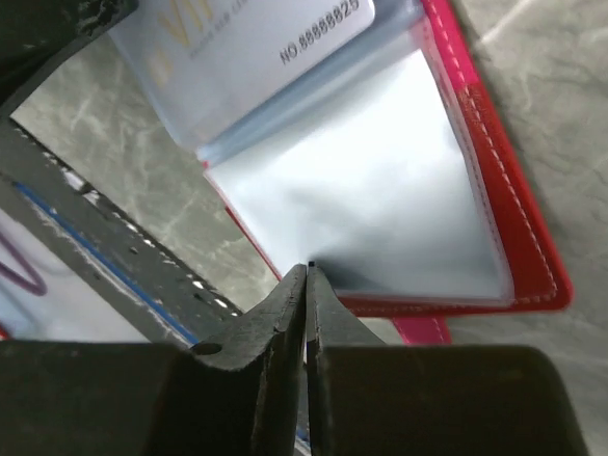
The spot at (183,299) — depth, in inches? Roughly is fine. 9
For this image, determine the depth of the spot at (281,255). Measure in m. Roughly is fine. 0.15
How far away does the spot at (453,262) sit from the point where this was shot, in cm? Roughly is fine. 11
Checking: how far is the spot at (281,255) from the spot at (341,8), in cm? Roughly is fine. 9
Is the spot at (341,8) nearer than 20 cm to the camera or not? yes
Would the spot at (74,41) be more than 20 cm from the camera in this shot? no
